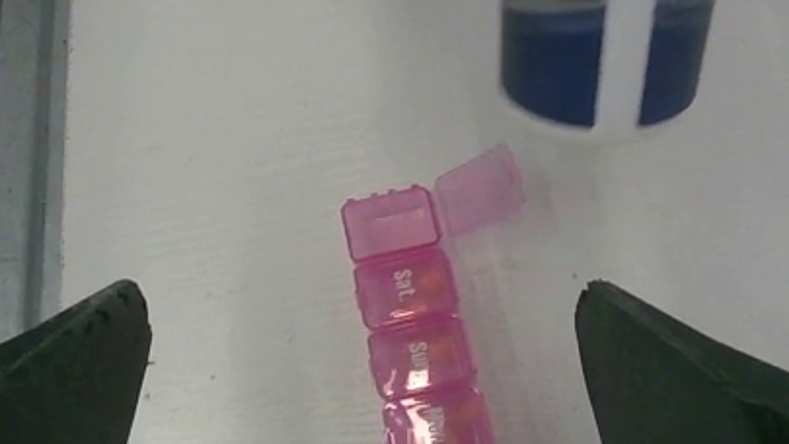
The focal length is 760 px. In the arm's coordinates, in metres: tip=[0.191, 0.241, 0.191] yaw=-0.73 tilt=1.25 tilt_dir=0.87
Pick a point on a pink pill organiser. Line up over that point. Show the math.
Pink pill organiser: at (439, 431)
Spot straight below the gripper: (404, 395)
Gap right in the image ≈ 0.013 m
Gap up in the image ≈ -0.013 m
Image right, in the arm's axes = (cos(yaw), sin(yaw)) = (cos(-0.73), sin(-0.73)) = (0.745, -0.667)
Image up, in the arm's axes = (-sin(yaw), cos(yaw)) = (0.667, 0.745)
Move = gap right * image right + gap up * image up = 0.013 * (0.745, -0.667) + (-0.013) * (0.667, 0.745) = (0.001, -0.018) m
Goal = tip + move = (0.191, 0.241) + (0.001, -0.018) = (0.192, 0.223) m
Length of the move = sqrt(0.001^2 + (-0.018)^2) = 0.018 m
Lined up to begin with (within 0.02 m)? 0.018 < 0.02, so yes
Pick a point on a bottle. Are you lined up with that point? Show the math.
Bottle: at (604, 55)
Spot straight below the gripper: (404, 395)
Gap right in the image ≈ 0.053 m
Gap up in the image ≈ 0.056 m
Image right, in the arm's axes = (cos(yaw), sin(yaw)) = (cos(-0.73), sin(-0.73)) = (0.745, -0.667)
Image up, in the arm's axes = (-sin(yaw), cos(yaw)) = (0.667, 0.745)
Move = gap right * image right + gap up * image up = 0.053 * (0.745, -0.667) + 0.056 * (0.667, 0.745) = (0.077, 0.006) m
Goal = tip + move = (0.191, 0.241) + (0.077, 0.006) = (0.268, 0.247) m
Length of the move = sqrt(0.077^2 + 0.006^2) = 0.077 m
Lined up (within 0.02 m)? 0.077 >= 0.02, so no
